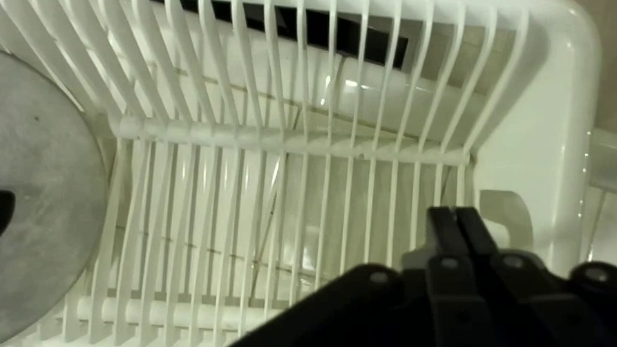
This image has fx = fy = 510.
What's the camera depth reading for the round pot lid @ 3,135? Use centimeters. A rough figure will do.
approx. 28 centimetres

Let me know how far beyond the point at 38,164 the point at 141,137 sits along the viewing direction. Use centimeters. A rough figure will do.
approx. 6 centimetres

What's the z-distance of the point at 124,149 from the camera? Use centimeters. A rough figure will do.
approx. 35 centimetres

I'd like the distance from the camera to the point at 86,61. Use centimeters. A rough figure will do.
approx. 30 centimetres

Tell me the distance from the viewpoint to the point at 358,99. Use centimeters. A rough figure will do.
approx. 34 centimetres

